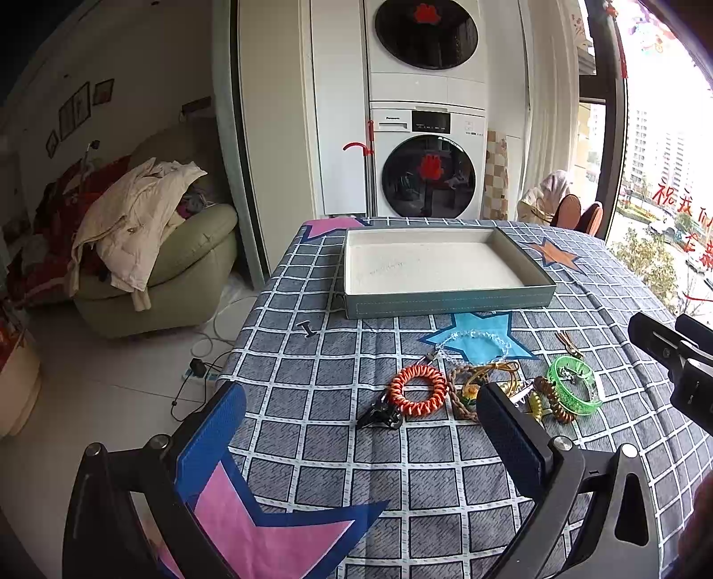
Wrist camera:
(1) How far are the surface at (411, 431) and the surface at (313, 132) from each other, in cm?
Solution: 129.6 cm
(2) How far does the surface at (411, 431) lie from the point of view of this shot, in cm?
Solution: 20.9 cm
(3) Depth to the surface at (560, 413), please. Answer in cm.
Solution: 18.7 cm
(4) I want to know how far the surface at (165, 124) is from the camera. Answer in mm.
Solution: 1357 mm
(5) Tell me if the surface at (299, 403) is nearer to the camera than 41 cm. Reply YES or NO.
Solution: YES
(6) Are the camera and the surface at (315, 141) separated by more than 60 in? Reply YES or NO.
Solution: NO
